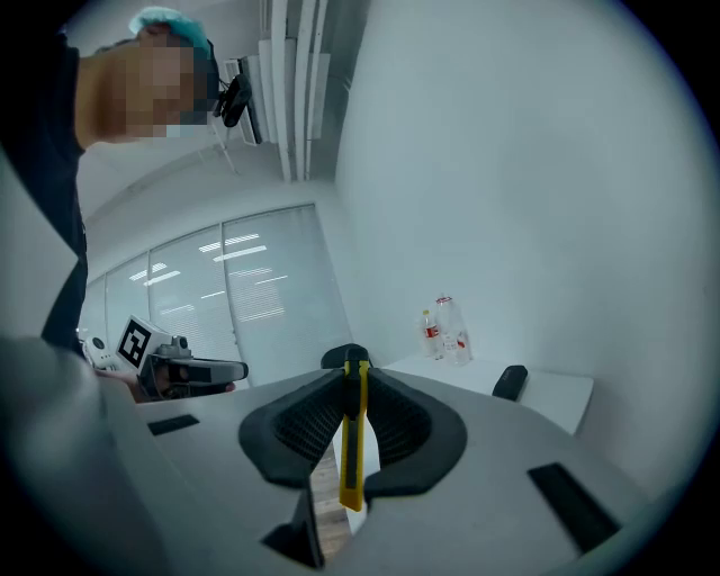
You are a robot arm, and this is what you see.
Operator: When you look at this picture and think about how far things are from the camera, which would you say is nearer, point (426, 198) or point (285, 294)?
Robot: Point (426, 198)
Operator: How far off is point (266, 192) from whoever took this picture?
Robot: 1.79 meters
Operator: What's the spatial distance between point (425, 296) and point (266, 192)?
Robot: 2.14 meters
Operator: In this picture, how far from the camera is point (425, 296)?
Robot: 0.82 meters
